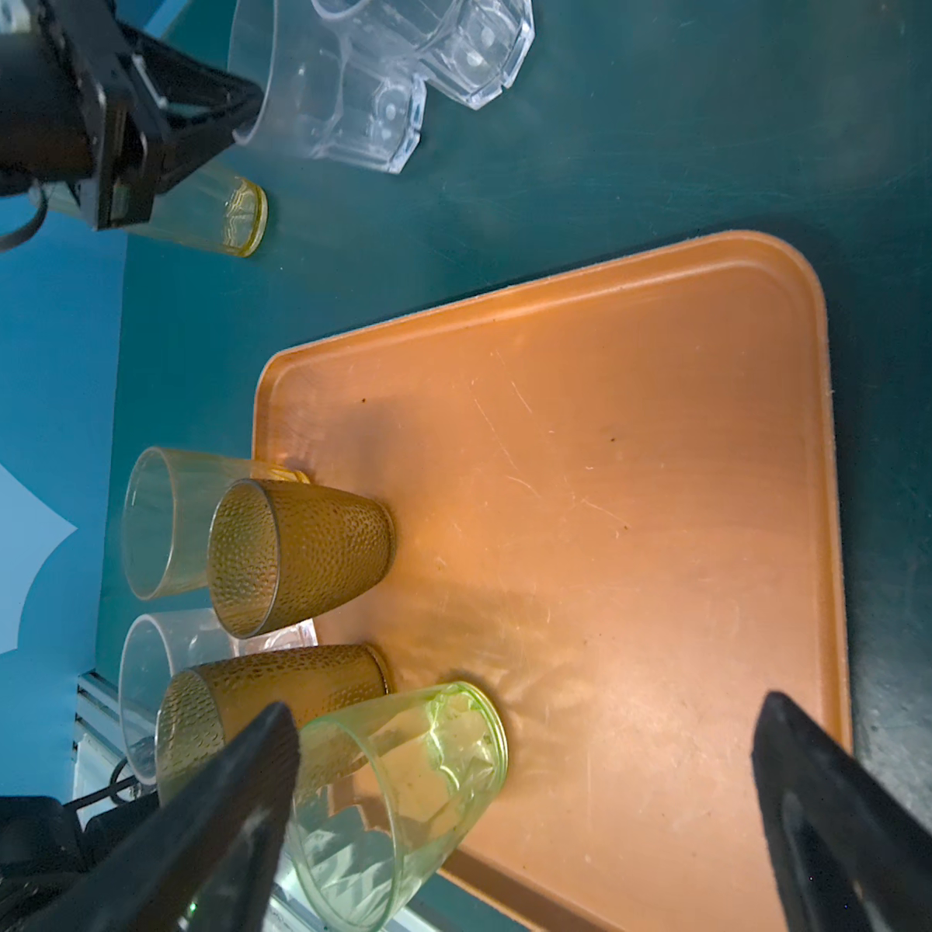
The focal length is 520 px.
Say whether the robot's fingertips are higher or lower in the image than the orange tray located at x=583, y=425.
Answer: The robot's fingertips are lower in the image.
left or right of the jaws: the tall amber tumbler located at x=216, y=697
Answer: Left for the tall amber tumbler located at x=216, y=697.
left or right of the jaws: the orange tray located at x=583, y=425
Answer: Right for the orange tray located at x=583, y=425.
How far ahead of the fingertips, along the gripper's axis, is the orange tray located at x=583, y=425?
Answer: 15.6 centimeters in the pointing direction.
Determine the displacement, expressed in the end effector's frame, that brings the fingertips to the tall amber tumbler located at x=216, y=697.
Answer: Move 12.9 centimeters to the left, 11.6 centimeters down and 9.6 centimeters forward.
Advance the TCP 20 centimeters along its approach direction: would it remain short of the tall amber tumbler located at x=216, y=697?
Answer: no
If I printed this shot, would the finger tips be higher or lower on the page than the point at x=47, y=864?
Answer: In the shot, the finger tips appear higher than the point at x=47, y=864.
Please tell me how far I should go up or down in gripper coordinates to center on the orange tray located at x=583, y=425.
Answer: The gripper's vertical error to the orange tray located at x=583, y=425, expressed in its own frame, is 2.1 centimeters down.
